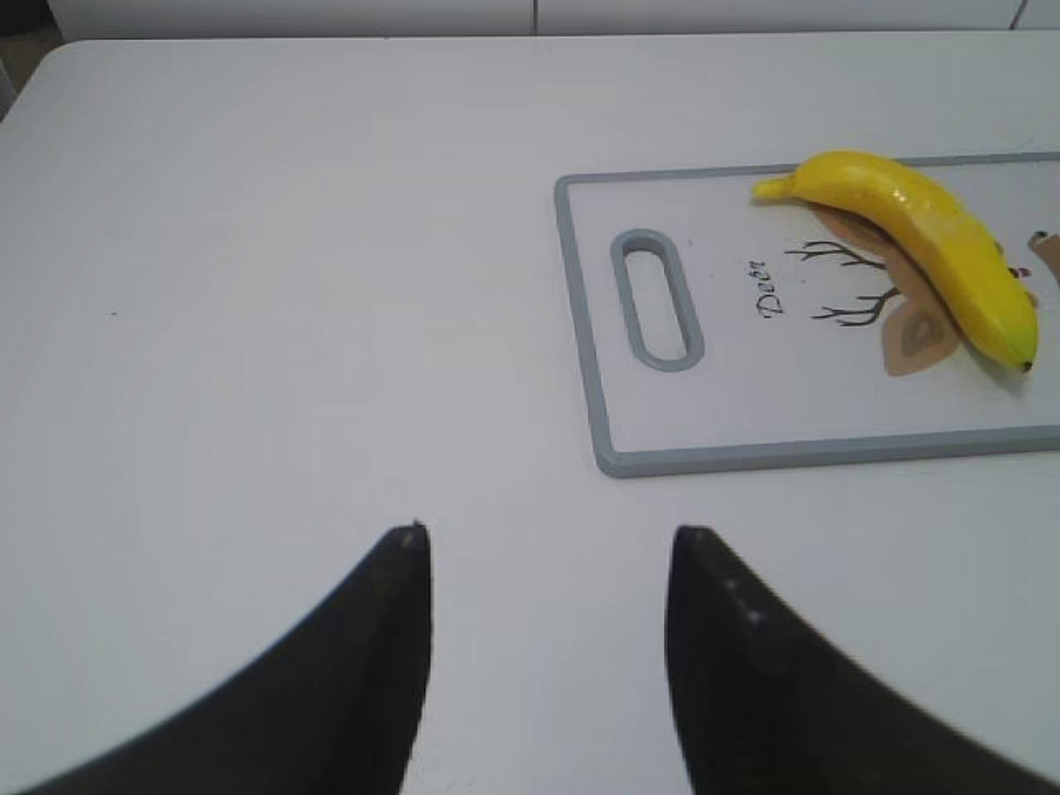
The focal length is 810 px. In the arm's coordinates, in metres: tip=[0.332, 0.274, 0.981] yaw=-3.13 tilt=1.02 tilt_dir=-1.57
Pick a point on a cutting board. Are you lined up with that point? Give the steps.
Cutting board: at (804, 348)
Where the gripper would land if it went straight down: below the image
Error right in the image ≈ 0.148 m
Error up in the image ≈ 0.235 m
Image right, in the arm's axes = (cos(yaw), sin(yaw)) = (cos(-3.13), sin(-3.13)) = (-1.000, -0.012)
Image up, in the arm's axes = (-sin(yaw), cos(yaw)) = (0.012, -1.000)
Move = error right · image right + error up · image up = 0.148 · (-1.000, -0.012) + 0.235 · (0.012, -1.000) = (-0.145, -0.237) m
Goal = tip + move = (0.332, 0.274) + (-0.145, -0.237) = (0.187, 0.037) m
Length of the move = √((-0.145)² + (-0.237)²) = 0.278 m
Lined up (within 0.02 m)? 0.278 ≥ 0.02, so no
